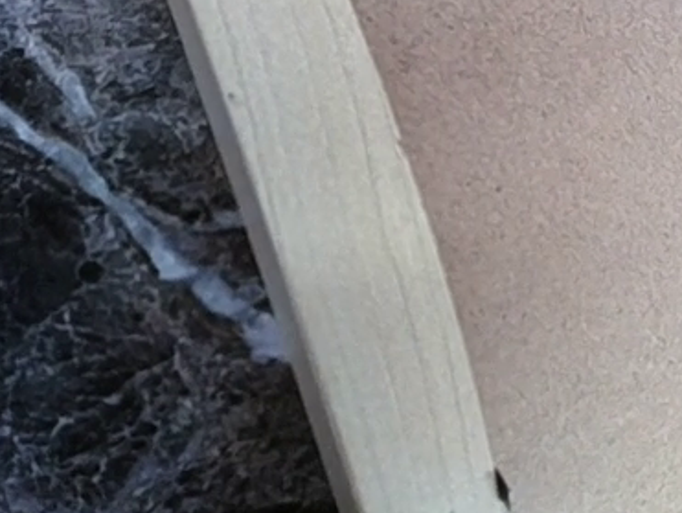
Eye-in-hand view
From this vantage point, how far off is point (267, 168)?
I'd estimate 90 millimetres.
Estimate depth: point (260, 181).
Point (260, 181) sits about 90 millimetres away.
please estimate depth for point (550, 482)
The depth is 107 millimetres.
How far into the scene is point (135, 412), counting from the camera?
It's roughly 90 millimetres from the lens.
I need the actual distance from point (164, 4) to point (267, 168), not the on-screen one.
roughly 31 millimetres
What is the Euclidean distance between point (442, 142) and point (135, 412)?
Close to 64 millimetres.
